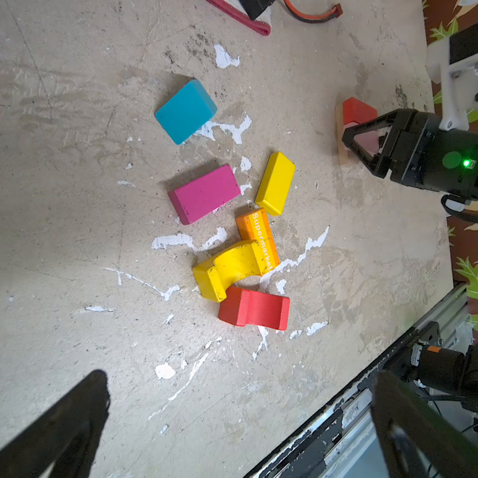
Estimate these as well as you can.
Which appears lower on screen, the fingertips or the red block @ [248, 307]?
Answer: the fingertips
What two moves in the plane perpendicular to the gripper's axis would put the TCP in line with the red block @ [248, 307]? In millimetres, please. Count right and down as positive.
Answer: (9, 72)
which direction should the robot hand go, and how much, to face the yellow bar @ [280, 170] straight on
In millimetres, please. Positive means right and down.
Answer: (45, -18)
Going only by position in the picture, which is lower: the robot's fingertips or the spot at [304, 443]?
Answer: the spot at [304, 443]
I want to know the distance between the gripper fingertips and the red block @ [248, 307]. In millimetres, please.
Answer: 144
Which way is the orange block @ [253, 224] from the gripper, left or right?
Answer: right
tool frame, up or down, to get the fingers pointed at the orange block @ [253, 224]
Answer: down
